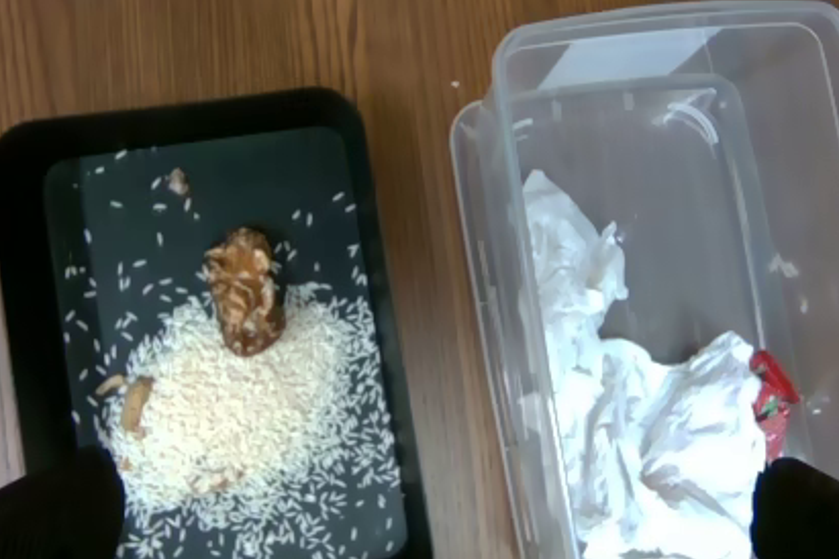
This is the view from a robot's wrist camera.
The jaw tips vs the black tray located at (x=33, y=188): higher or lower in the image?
The jaw tips are lower in the image.
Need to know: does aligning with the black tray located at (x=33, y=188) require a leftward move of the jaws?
Yes.
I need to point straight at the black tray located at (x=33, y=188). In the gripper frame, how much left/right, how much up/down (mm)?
The sideways and vertical offset from the gripper's axis to the black tray located at (x=33, y=188) is 219 millimeters left and 53 millimeters down.
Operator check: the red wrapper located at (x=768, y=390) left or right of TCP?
With respect to the fingers, the red wrapper located at (x=768, y=390) is located on the right.
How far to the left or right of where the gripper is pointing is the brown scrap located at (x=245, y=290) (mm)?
Lining my fingers up with the brown scrap located at (x=245, y=290) takes a sideways move of 105 millimeters left.
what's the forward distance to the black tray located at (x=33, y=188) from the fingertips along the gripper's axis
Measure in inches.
The axial distance from the jaws to the black tray located at (x=33, y=188) is 10.3 inches.
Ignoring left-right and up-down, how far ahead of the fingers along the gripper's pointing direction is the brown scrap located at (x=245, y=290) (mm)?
The forward offset of the brown scrap located at (x=245, y=290) from the gripper's fingertips along the gripper's axis is 238 millimeters.
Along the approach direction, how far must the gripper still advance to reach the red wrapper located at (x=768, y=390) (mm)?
The red wrapper located at (x=768, y=390) lies ahead of the gripper tips, along the gripper axis, by 221 millimeters.
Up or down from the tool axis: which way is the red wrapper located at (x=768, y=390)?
To aim directly at the red wrapper located at (x=768, y=390), the end effector must shift, in its own frame, down.
